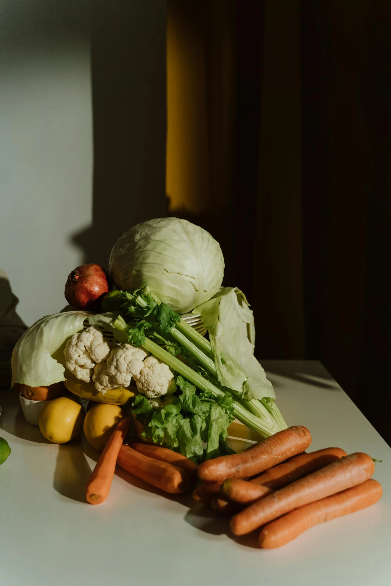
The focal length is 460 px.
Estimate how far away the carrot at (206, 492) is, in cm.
82.9
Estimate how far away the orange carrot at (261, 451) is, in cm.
89.4
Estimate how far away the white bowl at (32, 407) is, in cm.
111.7
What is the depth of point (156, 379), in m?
1.002
